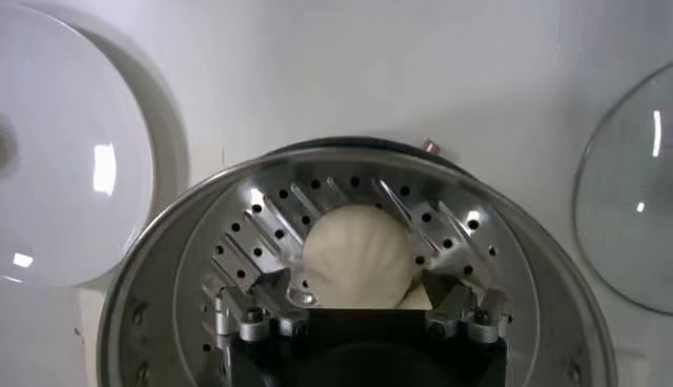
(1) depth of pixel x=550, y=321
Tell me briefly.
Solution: About 23.5 centimetres from the camera.
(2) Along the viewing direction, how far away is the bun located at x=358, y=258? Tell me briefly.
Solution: Maybe 24.1 centimetres.
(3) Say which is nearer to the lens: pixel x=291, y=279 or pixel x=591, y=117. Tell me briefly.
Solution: Pixel x=291, y=279 sits closer.
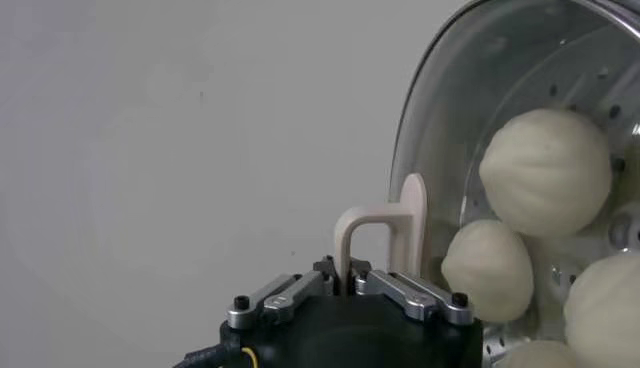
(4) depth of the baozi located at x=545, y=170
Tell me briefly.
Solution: About 17.7 centimetres from the camera.
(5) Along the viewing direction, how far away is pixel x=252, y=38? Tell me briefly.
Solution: Maybe 46.7 centimetres.
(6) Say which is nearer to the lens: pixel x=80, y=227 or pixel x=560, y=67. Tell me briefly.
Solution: Pixel x=560, y=67 sits closer.
